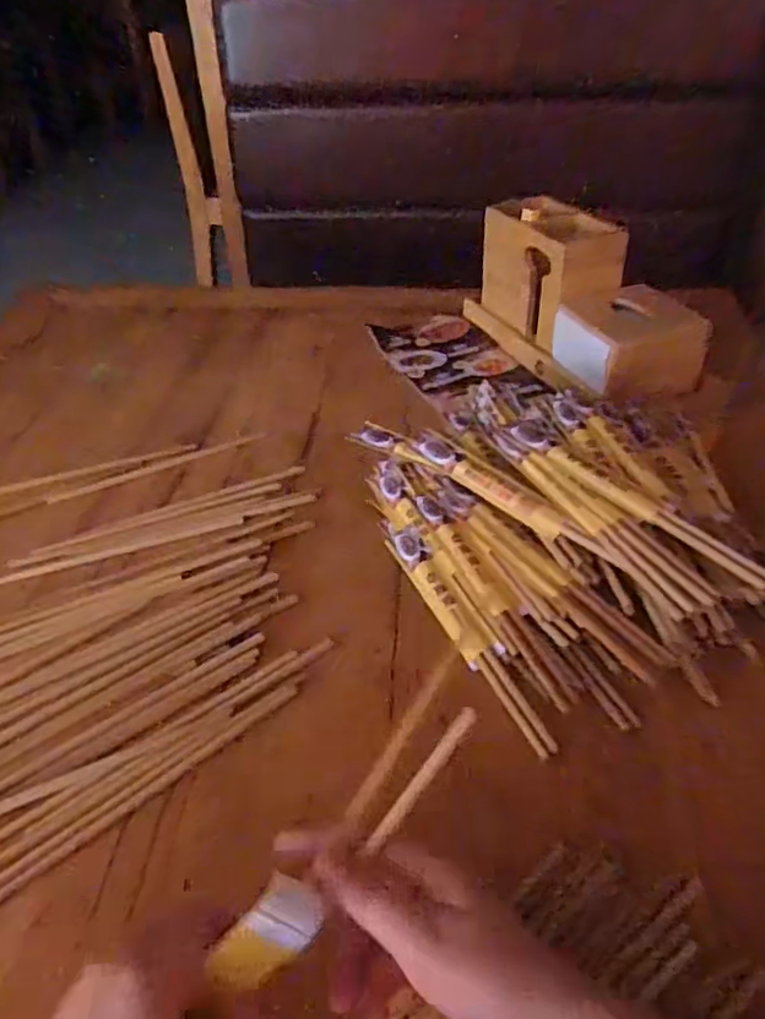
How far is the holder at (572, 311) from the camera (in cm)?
89.9
